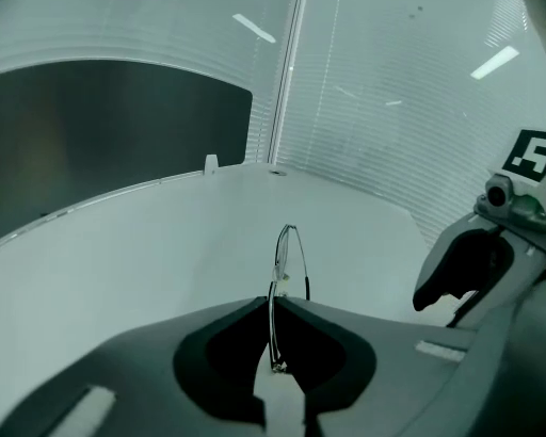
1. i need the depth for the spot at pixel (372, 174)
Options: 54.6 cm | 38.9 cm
54.6 cm
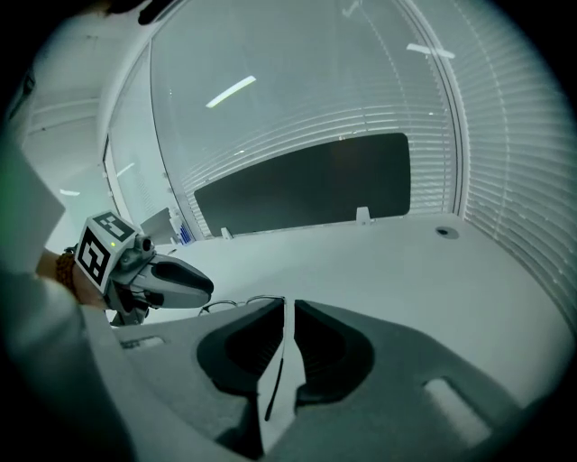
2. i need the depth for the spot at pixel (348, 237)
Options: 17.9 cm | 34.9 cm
34.9 cm
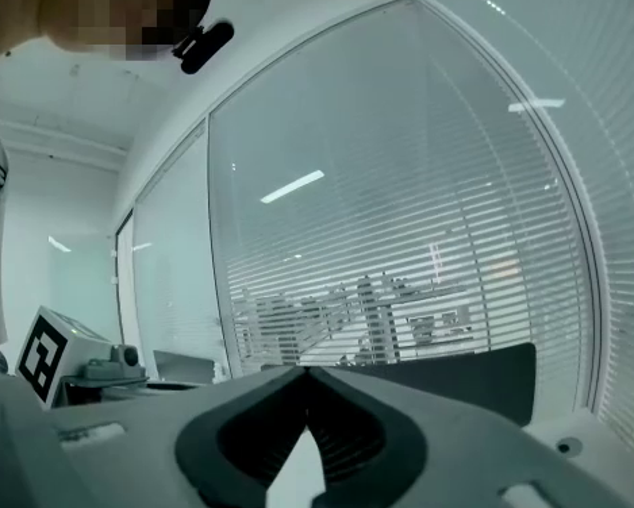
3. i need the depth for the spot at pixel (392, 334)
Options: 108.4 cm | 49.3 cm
49.3 cm
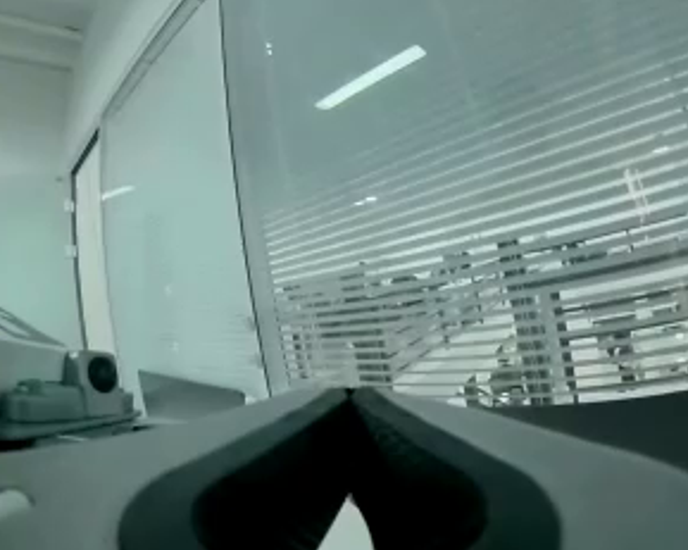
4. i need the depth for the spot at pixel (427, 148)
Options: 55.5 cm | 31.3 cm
55.5 cm
